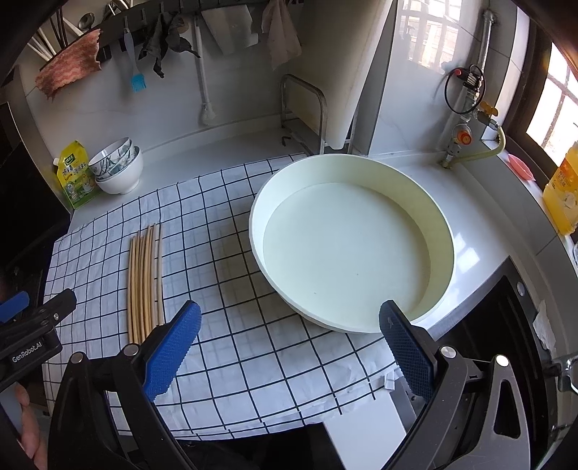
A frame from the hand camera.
Comparing point <423, 353> and point <264, 433>, the smaller distance from the camera belongs to point <423, 353>.
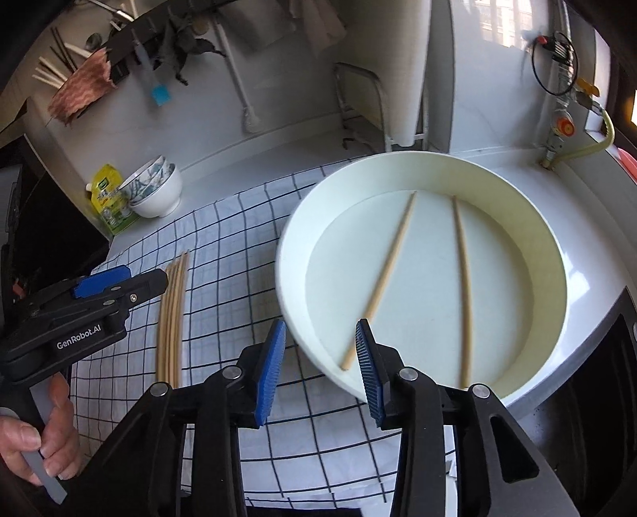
Comparing point <234, 343> and point <192, 202>, the smaller distance from the camera belongs to point <234, 343>.
